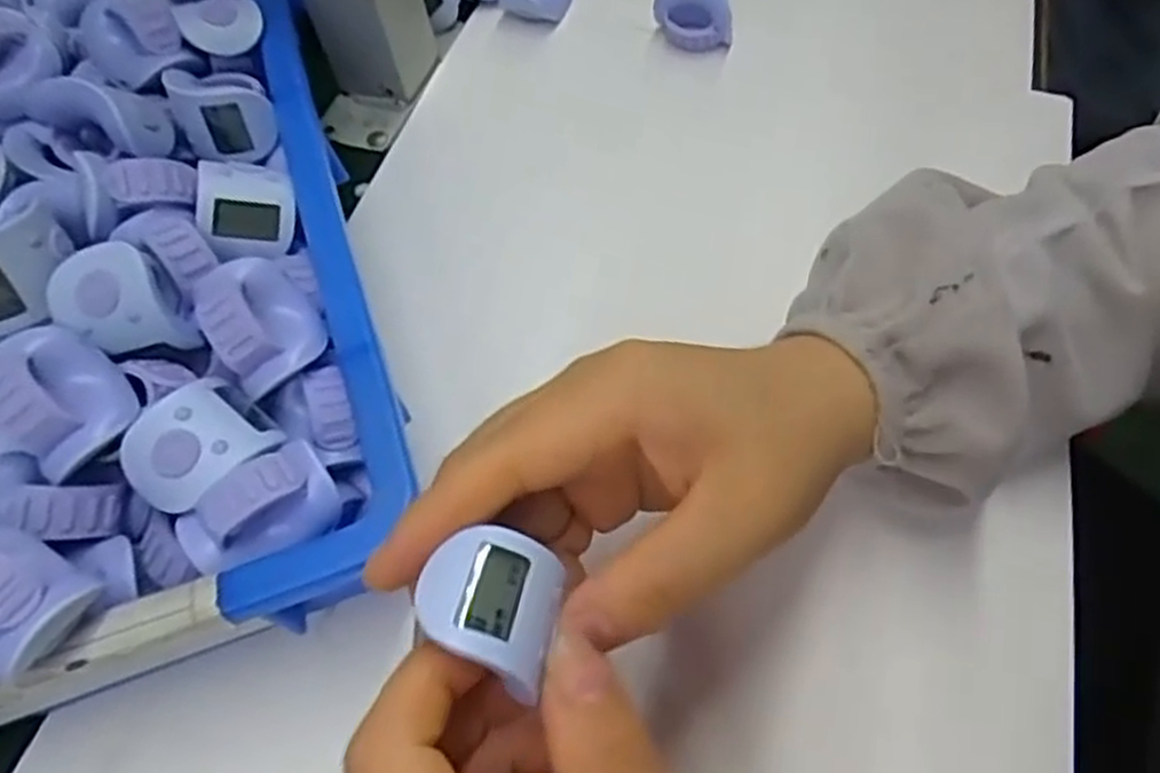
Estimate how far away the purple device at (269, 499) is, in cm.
25.3
